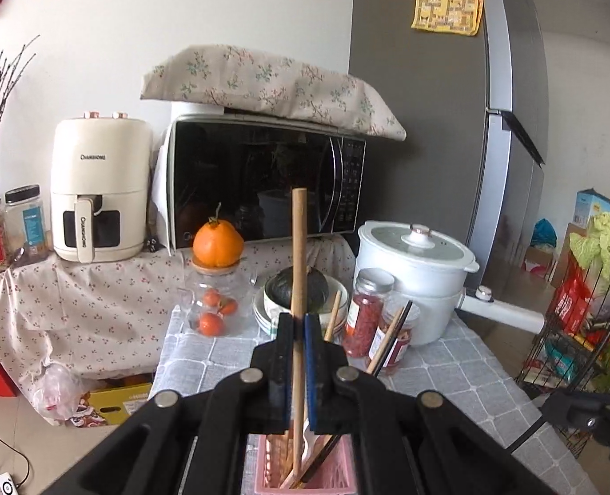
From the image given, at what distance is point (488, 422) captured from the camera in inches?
10.95

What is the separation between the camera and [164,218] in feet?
1.574

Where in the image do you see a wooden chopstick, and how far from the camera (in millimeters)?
(298, 257), 137 millimeters

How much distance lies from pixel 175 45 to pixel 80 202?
1.794 feet

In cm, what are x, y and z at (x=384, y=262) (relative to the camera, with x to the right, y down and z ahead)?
(12.8, 2.3, 42.6)

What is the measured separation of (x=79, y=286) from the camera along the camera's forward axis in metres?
0.398

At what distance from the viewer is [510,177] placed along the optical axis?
51.2 cm

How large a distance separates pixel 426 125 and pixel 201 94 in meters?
0.588

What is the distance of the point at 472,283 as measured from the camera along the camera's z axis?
0.603 m

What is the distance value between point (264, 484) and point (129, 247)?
49.6cm

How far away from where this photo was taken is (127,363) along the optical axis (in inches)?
17.76

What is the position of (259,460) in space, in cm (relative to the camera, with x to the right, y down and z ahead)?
(-3.5, 16.7, 16.4)

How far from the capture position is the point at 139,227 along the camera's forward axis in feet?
1.615

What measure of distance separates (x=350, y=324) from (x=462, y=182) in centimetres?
47.1

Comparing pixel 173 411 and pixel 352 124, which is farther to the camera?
pixel 352 124

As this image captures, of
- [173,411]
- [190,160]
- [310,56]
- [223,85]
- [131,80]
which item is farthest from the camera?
[310,56]

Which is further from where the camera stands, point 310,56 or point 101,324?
point 310,56

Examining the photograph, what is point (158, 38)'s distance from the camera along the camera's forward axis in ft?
1.705
